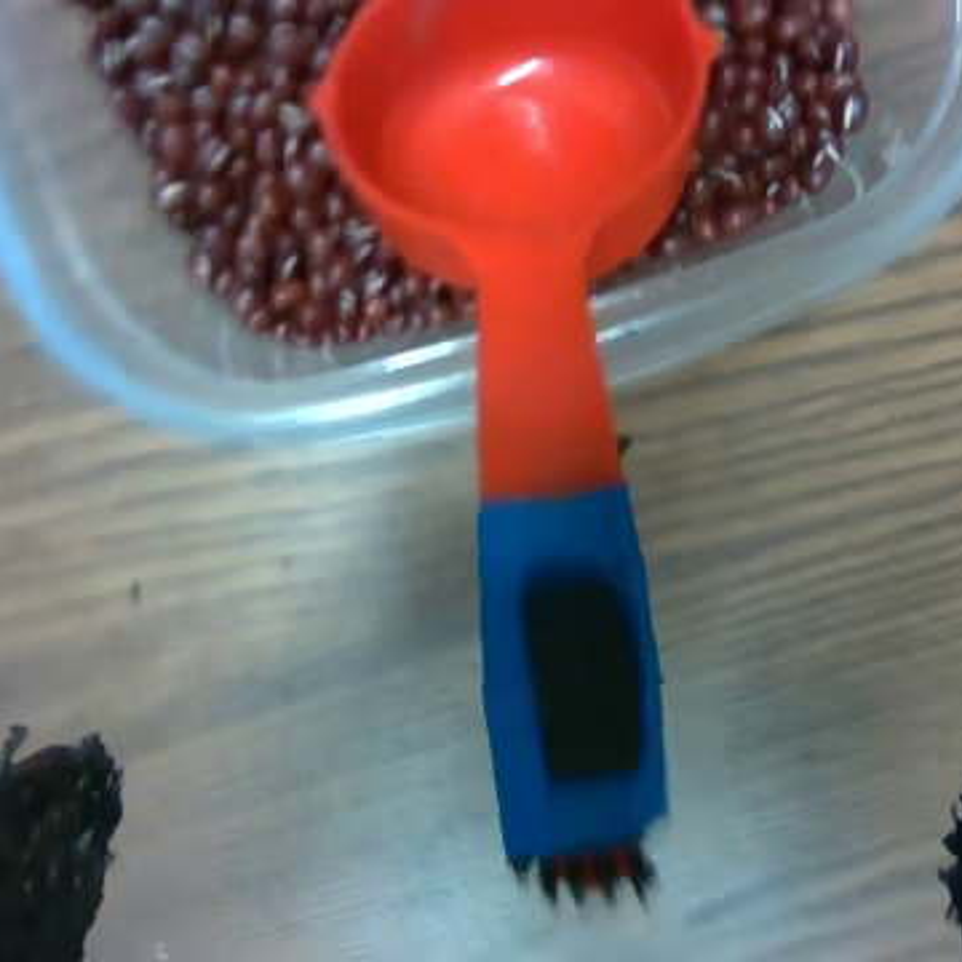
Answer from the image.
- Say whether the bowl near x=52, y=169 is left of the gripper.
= yes
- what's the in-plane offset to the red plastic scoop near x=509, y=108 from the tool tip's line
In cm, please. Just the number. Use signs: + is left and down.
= [0.8, -6.6]
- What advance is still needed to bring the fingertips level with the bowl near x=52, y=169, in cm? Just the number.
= 7.0
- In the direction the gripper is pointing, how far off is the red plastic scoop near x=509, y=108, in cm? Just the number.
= 11.1
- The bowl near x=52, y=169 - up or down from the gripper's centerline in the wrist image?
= up
